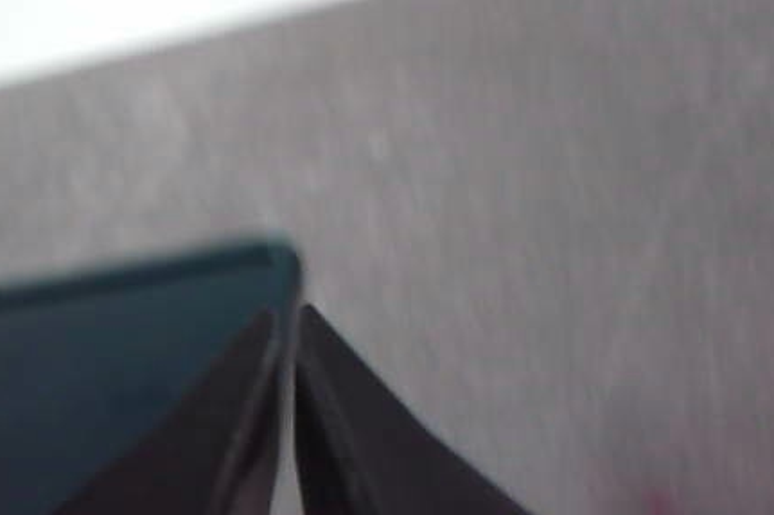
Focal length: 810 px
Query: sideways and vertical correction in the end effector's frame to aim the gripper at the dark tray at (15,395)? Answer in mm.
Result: 127 mm to the left, 181 mm down
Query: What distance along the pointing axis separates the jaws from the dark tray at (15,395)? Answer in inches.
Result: approx. 8 in
